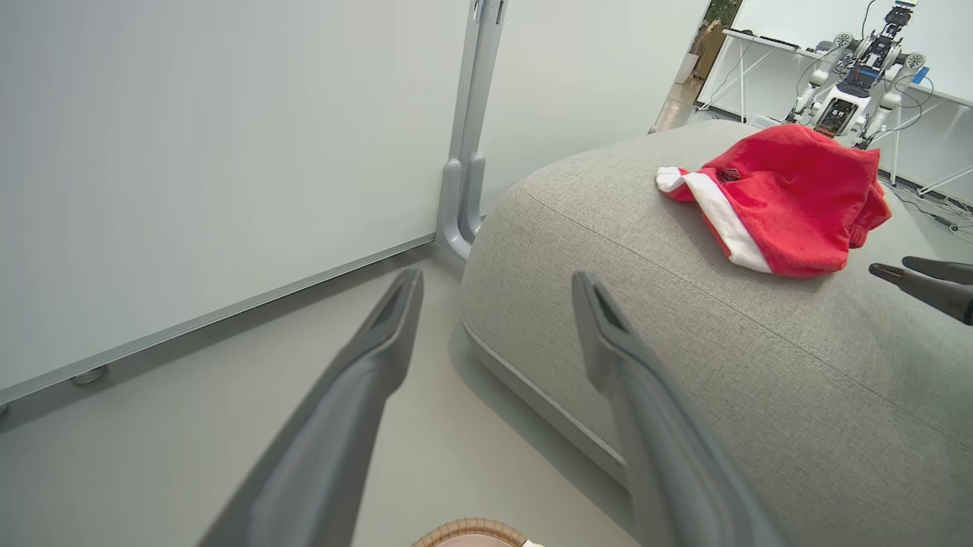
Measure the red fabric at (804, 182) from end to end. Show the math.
True size ~ 13.2 cm
Edge pixels: (766, 129), (851, 247)
Apparent size = sqrt((851 - 766)**2 + (247 - 129)**2) = 145 px
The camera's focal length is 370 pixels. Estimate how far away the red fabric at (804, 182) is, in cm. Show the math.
Distance = focal length * true size / apparent size = 370 * 13.2 / 145 = 33.7 cm
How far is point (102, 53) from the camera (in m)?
0.29
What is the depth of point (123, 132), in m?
0.33
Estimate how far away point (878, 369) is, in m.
0.28
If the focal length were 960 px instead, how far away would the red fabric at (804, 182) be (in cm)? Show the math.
Distance = focal length * true size / apparent size = 960 * 13.2 / 145 = 87.4 cm
